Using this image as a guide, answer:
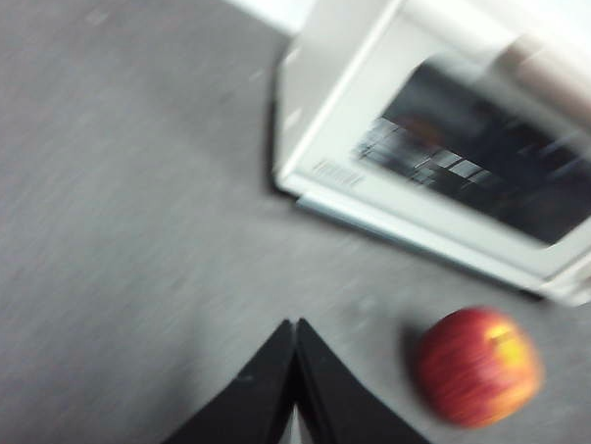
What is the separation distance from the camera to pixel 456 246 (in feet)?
1.380

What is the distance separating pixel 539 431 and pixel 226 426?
0.368 metres

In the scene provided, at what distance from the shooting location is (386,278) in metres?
0.390

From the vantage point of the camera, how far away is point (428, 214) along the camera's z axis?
0.393 m

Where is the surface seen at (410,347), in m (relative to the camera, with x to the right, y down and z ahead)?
(0.089, 0.097, 0.345)

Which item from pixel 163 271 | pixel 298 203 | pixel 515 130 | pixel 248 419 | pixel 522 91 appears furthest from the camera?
pixel 298 203

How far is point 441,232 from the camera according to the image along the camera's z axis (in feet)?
1.341

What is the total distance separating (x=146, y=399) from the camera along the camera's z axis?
0.223 m

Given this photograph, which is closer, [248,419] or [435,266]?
[248,419]

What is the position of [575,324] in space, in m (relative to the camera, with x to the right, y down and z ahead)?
(0.317, 0.117, 0.506)

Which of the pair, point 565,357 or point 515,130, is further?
point 565,357

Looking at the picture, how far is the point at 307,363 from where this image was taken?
9.4cm

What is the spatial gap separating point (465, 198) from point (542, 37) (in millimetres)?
137

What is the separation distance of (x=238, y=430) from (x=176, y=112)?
1.246 feet

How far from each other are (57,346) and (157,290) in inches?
2.46

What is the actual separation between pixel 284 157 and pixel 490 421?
0.243 m

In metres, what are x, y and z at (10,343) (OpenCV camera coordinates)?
(-0.134, 0.057, 0.210)

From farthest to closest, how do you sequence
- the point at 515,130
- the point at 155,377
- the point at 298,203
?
the point at 298,203 → the point at 515,130 → the point at 155,377

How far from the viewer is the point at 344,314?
0.334 metres

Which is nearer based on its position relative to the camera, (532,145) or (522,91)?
(522,91)

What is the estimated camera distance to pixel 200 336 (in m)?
0.261

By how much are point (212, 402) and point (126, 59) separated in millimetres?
427

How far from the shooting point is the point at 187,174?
35.7 cm
